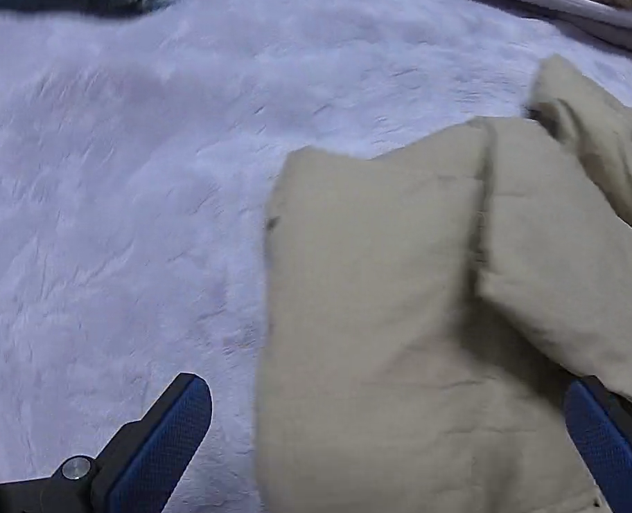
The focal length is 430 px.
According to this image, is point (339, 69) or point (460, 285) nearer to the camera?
point (460, 285)

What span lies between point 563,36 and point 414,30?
235 millimetres

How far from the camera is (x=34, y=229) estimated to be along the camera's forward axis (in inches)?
7.87

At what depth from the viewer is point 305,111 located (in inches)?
10.49

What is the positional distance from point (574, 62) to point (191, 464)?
508mm

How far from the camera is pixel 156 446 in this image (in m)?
0.08

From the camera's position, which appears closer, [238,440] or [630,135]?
[238,440]

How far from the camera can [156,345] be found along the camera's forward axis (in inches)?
7.22

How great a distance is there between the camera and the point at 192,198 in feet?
0.72

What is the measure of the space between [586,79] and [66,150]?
360mm

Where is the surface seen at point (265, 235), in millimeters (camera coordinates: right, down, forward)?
(-25, -10, 215)

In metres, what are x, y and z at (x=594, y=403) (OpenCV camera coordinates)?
(0.065, 0.036, 0.082)

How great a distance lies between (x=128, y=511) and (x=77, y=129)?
0.24 m

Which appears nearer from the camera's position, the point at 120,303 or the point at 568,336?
the point at 568,336

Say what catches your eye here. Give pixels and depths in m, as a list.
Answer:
- jacket (417, 334): 0.173 m
- bedspread (37, 197): 0.208 m

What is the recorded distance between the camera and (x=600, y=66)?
0.39 metres

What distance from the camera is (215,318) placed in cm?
19.1

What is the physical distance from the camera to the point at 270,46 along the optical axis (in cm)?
29.8
